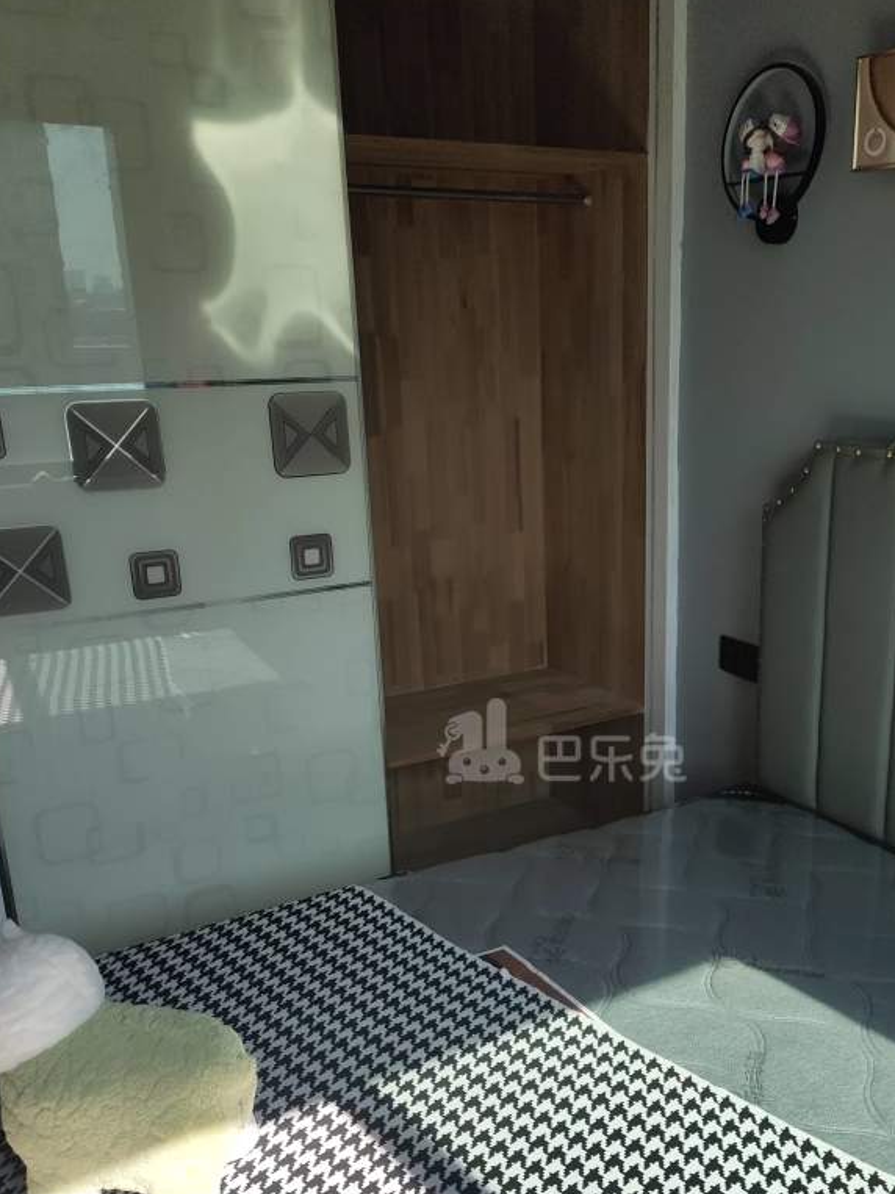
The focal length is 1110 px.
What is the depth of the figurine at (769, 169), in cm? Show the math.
Opposite edges: (778, 112), (750, 220)
Real size ~ 23.8 cm
Size in pixels = sqrt((778 - 750)**2 + (220 - 112)**2) = 112 px
Depth = focal length * real size / size in pixels = 1110 * 23.8 / 112 = 235.9 cm
